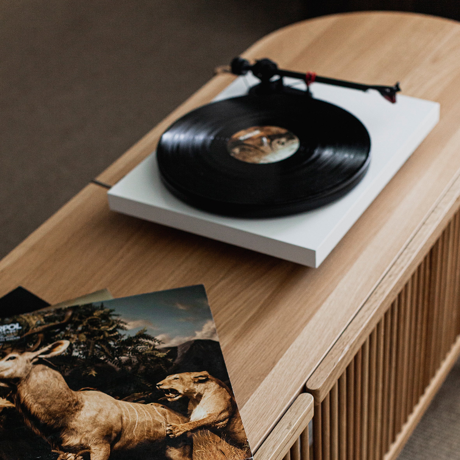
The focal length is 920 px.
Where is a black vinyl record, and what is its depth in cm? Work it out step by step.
Position in the image: (264, 156)
Opposite edges: (159, 161), (369, 148)
Span in pixels = sqrt((369 - 159)^2 + (161 - 148)^2) = 210 px
Real span: about 29.0 cm
Depth = focal length * real span / span in pixels = 920 * 29.0 / 210 = 127.0 cm
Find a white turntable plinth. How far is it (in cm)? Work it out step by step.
Position in the image: (303, 226)
Opposite edges: (112, 210), (437, 122)
Span in pixels = sqrt((437 - 112)^2 + (210 - 122)^2) = 337 px
Real span: about 46.4 cm
Depth = focal length * real span / span in pixels = 920 * 46.4 / 337 = 126.7 cm
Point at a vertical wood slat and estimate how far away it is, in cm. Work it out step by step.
Position in the image: (387, 380)
Opposite edges: (378, 457), (391, 307)
Span in pixels = sqrt((391 - 378)^2 + (457 - 307)^2) = 151 px
Real span: about 22.7 cm
Depth = focal length * real span / span in pixels = 920 * 22.7 / 151 = 138.3 cm
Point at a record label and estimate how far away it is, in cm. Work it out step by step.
Position in the image: (262, 144)
Opposite edges: (226, 146), (299, 142)
Span in pixels = sqrt((299 - 226)^2 + (146 - 142)^2) = 73 px
Real span: about 10.2 cm
Depth = focal length * real span / span in pixels = 920 * 10.2 / 73 = 128.5 cm
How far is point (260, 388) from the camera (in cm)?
108.1
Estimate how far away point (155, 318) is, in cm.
115.3
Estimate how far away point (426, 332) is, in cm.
152.2
